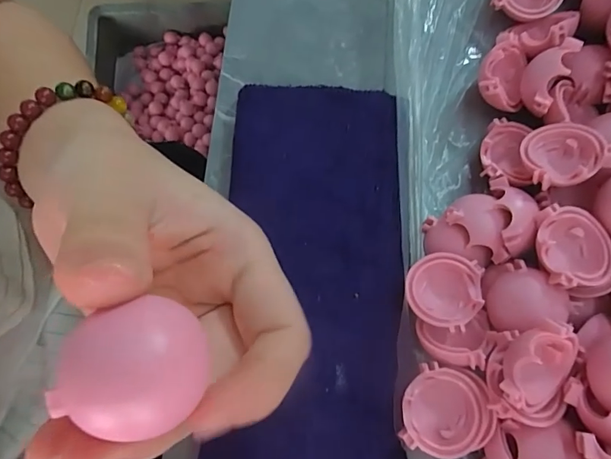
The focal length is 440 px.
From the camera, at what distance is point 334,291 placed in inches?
7.08

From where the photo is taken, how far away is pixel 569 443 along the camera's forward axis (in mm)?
143

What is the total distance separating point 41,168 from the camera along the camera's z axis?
0.681 feet

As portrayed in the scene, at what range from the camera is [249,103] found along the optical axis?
7.84 inches

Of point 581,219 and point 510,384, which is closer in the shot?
point 510,384

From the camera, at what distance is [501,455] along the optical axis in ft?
0.50

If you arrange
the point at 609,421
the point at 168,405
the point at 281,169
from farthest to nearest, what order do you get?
the point at 281,169
the point at 609,421
the point at 168,405

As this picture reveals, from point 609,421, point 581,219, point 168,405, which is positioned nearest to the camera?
point 168,405

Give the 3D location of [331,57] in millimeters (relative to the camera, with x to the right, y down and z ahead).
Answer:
(13, -82, 209)

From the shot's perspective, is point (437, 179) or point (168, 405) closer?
point (168, 405)

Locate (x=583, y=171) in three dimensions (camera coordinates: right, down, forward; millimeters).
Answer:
(104, -22, 158)

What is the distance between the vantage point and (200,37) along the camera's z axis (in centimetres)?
97.0

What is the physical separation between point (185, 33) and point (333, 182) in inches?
36.69

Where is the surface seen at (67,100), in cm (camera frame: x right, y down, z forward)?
(-10.5, -5.8, 20.0)

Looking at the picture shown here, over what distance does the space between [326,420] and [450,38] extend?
183 millimetres

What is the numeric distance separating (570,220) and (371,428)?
110mm

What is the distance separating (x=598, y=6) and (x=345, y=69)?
0.390ft

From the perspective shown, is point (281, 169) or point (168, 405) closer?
point (168, 405)

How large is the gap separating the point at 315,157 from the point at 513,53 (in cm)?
10.0

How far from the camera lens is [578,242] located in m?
0.16

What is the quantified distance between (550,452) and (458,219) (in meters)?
0.09

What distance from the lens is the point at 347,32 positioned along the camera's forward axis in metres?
0.21

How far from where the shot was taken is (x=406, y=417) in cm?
15.9
